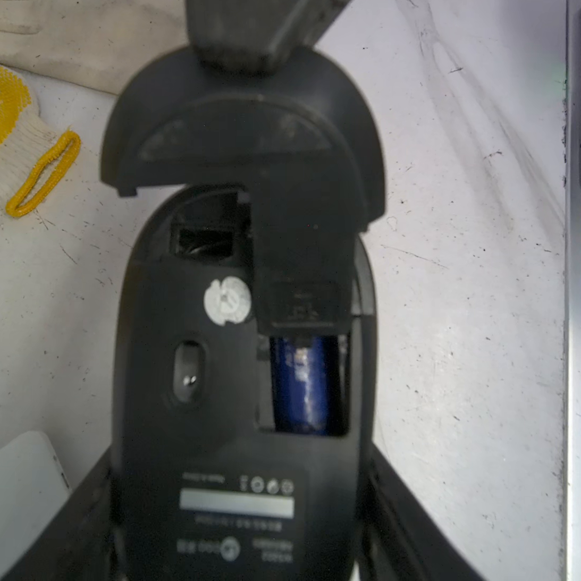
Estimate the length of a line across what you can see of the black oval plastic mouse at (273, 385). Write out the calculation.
Real size ≈ 5.5 cm
Edge pixels: (114, 381), (374, 389)
Size in the image = √((374 - 114)² + (389 - 381)²) = 260 px
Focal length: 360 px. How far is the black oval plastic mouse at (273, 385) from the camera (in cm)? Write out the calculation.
Depth = focal length × real size / size in the image = 360 × 5.5 / 260 = 7.6 cm
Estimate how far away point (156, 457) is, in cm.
7.3
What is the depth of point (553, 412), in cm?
20.1
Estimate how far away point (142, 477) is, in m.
0.073
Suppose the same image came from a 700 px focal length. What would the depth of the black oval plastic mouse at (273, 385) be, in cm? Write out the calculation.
Depth = focal length × real size / size in the image = 700 × 5.5 / 260 = 14.8 cm
